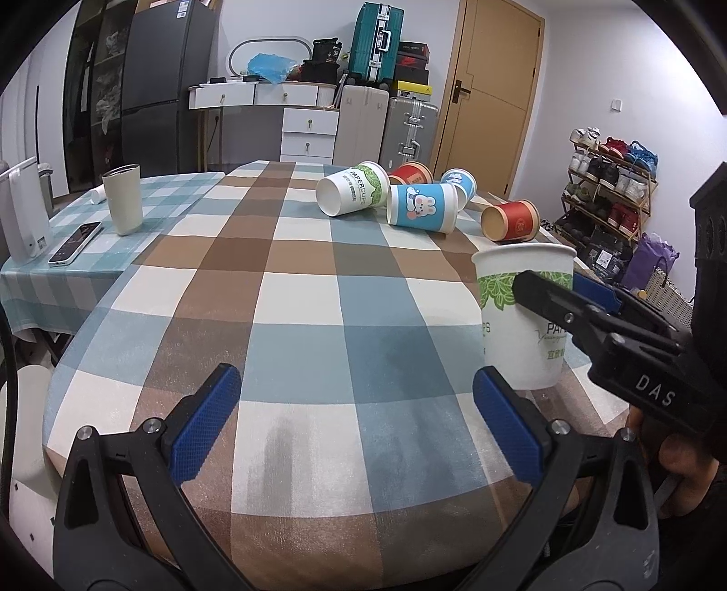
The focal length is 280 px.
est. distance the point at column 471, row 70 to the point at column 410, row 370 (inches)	107.1
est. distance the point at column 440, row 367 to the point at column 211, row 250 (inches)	9.4
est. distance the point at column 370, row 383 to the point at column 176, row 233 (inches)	10.8
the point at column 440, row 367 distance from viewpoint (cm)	18.3
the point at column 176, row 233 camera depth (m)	0.275
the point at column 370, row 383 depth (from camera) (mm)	164
